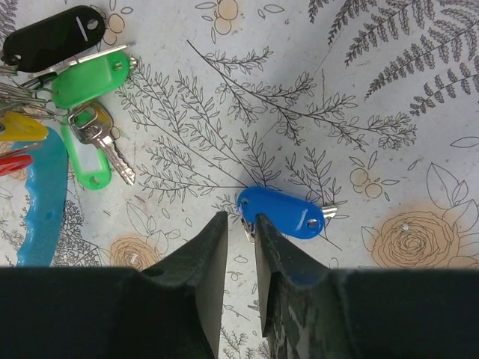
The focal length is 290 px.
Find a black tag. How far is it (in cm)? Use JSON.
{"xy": [52, 38], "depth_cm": 13.6}
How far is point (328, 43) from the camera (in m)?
0.134
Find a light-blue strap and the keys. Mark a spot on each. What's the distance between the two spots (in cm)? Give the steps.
Light-blue strap: pixel (41, 203), depth ≈ 17.4 cm
Keys: pixel (284, 212), depth ≈ 15.6 cm
Gap in the image plane ≈ 14.3 cm
Depth gap = 17.4 − 15.6 = 1.8 cm
Distance = √(gap in the image plane² + depth gap²) = √(14.3² + 1.8²) = 14.4 cm
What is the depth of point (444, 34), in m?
0.124
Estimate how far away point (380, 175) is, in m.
0.147
